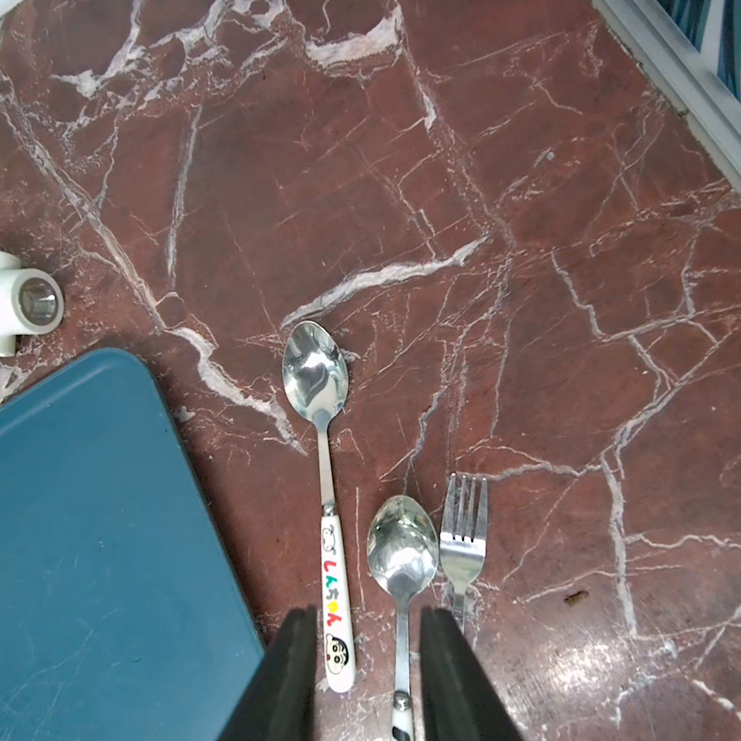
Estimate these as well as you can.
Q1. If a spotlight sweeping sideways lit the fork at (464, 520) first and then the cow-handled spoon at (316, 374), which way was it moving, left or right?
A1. left

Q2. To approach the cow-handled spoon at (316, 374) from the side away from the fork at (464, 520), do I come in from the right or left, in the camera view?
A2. left

